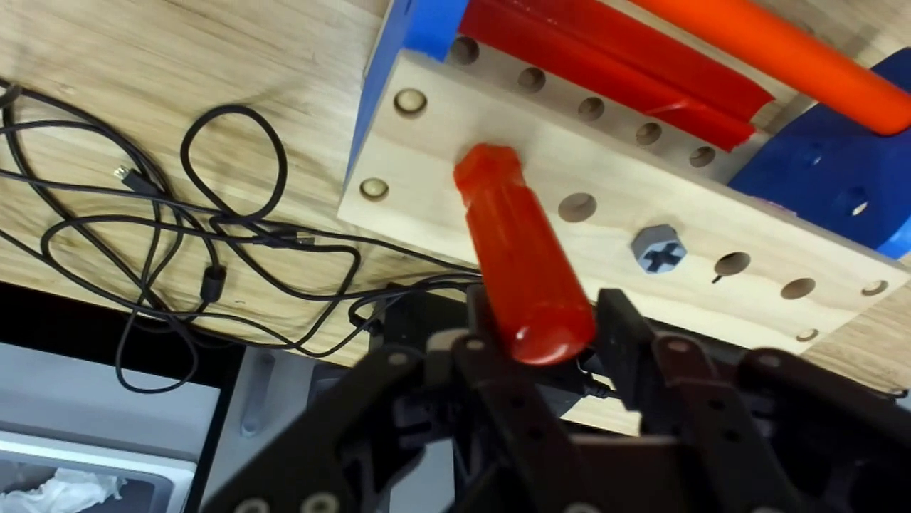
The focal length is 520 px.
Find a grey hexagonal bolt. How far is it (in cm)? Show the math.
Position in the image: (659, 251)
Endpoints: (646, 228), (670, 270)
Size in pixels = √((670 − 646)² + (270 − 228)²) = 48 px
Physical size ≈ 2.1 cm
Distance = focal length × physical size ÷ size in pixels = 520 × 2.1 ÷ 48 = 22.8 cm
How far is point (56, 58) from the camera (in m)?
0.275
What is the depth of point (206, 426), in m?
0.542
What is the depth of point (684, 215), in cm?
21.0
